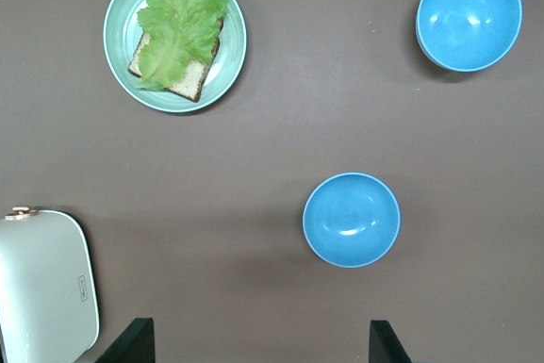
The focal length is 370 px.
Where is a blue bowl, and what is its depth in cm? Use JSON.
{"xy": [469, 18], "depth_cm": 50.5}
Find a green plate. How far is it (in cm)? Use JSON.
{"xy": [123, 30], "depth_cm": 51.1}
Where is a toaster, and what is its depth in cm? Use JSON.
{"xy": [40, 301], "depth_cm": 44.2}
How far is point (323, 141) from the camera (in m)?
0.54
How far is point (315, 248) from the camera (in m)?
0.53
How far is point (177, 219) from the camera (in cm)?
56.1
